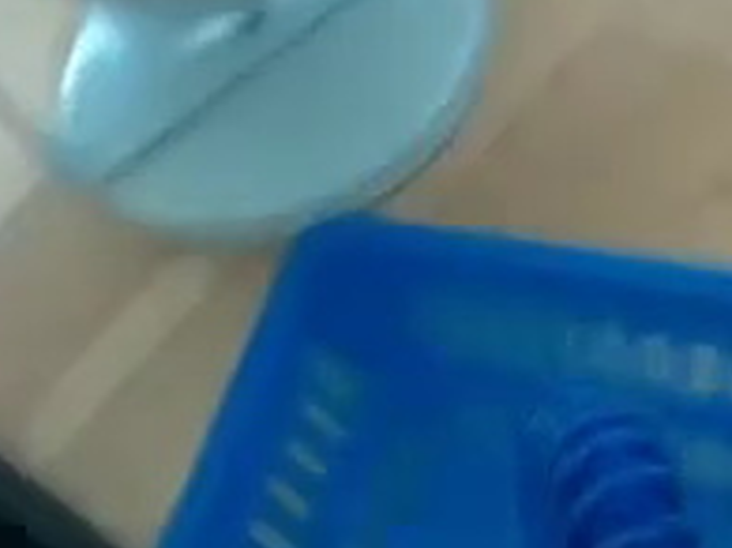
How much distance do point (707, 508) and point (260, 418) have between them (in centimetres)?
8.0

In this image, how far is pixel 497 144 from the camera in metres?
0.27

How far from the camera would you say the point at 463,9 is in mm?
282

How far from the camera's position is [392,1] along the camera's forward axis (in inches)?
11.30

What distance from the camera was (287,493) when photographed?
19.0 centimetres

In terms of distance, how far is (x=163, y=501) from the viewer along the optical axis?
247 mm

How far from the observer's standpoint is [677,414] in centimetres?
19.0

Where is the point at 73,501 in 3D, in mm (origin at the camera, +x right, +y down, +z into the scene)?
(-59, 47, 254)

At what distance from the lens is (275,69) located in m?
0.29

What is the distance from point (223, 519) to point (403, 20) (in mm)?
144

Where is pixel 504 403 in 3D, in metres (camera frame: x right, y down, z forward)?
(0.024, 0.023, 0.209)

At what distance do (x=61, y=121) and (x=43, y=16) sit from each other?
0.05 metres

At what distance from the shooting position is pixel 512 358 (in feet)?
0.65

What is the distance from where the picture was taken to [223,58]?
0.29 metres

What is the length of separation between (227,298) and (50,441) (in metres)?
0.05

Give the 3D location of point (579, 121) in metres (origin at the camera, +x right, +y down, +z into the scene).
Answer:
(0.047, -0.033, 0.266)
